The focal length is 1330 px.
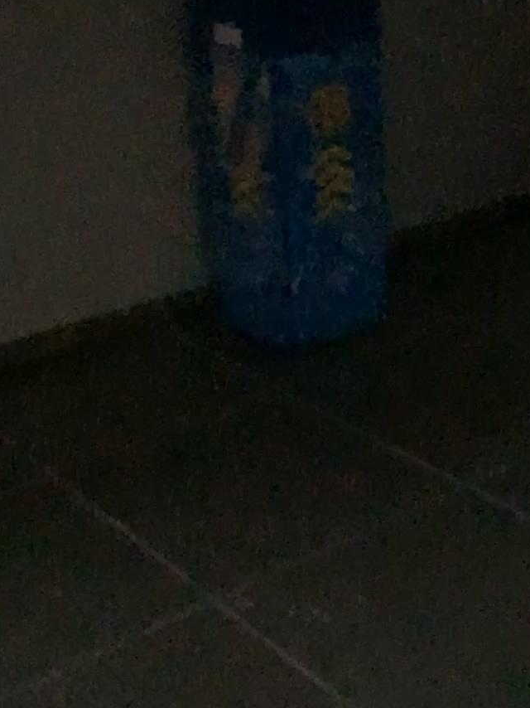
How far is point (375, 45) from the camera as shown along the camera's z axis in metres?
4.17

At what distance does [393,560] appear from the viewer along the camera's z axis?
275 centimetres

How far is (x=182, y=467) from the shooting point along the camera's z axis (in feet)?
10.5

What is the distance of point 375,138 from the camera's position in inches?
148

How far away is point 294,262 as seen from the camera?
373cm

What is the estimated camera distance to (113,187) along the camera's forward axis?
3.95 meters

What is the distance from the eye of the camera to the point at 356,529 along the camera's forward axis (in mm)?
2873

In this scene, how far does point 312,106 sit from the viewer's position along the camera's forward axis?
3588mm

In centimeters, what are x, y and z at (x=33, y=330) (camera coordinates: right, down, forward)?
(-68, -7, 397)

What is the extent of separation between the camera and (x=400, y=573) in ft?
8.87
